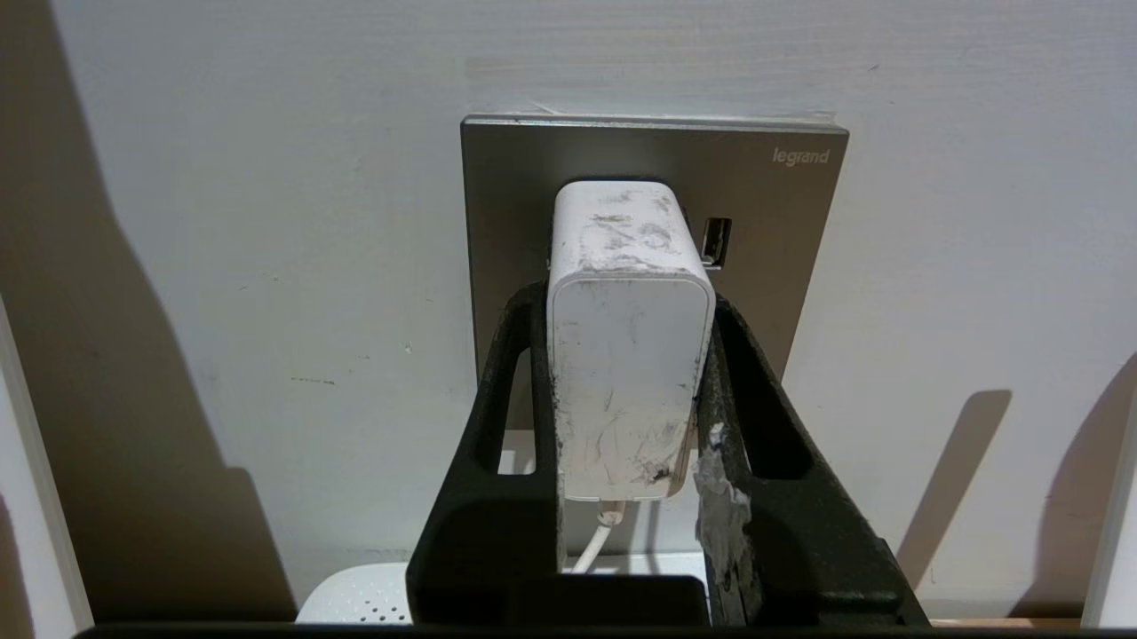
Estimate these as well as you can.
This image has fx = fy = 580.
**Is the adapter near 630,356 nearer to the camera than the grey wall socket near 652,169, or the other way round?**
The adapter

**What width must the gripper clear to close on the adapter near 630,356, in centimetres?**
Approx. 3.0cm

**Work out how long the adapter near 630,356 is. (Unit: centimetres)**
Approx. 7.0cm

